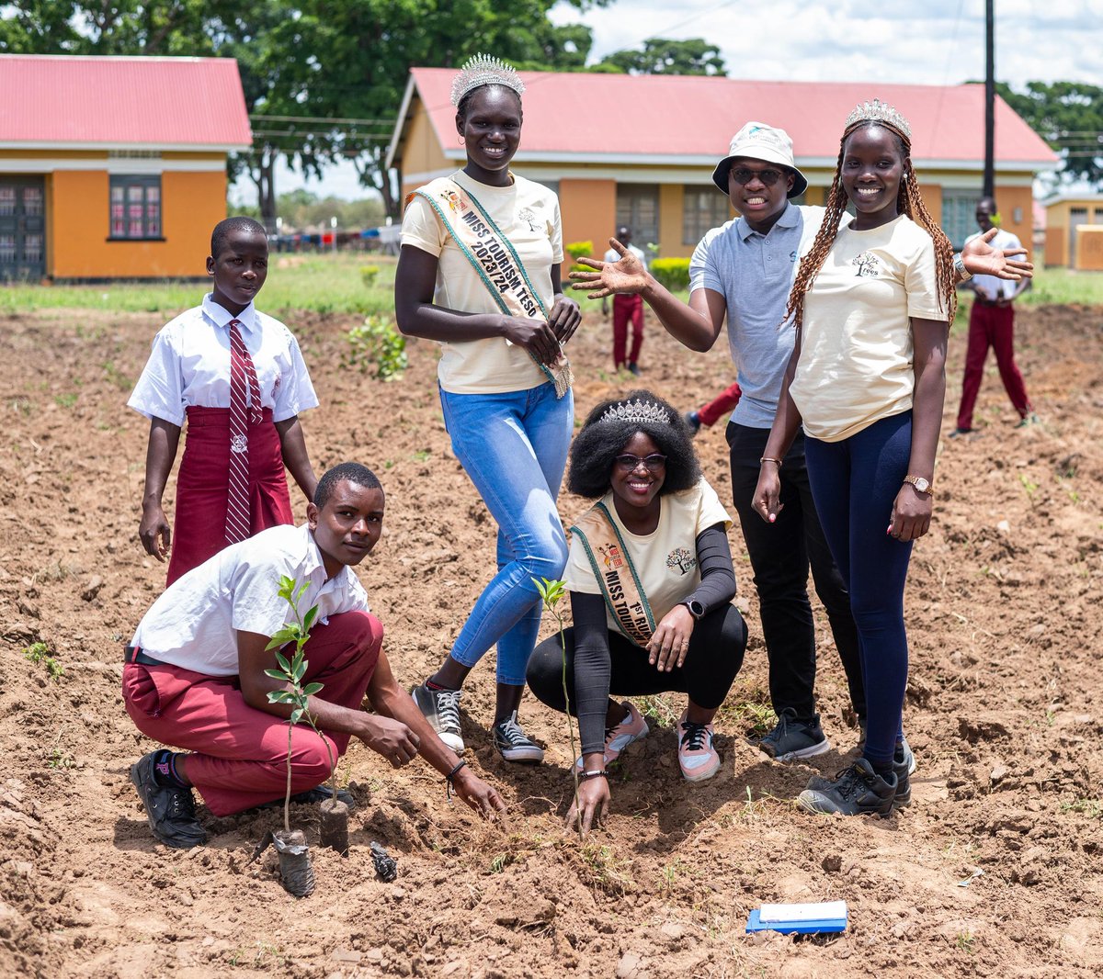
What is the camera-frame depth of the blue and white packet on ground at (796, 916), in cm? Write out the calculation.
Edges: (747, 920), (847, 916)
True size parallel to the image plane ≈ 25.8 cm
Apparent size = √((847 - 747)² + (920 - 916)²) = 100 px
Focal length ≈ 1320 px
Depth = focal length · true size / apparent size = 1320 · 25.8 / 100 = 340.6 cm
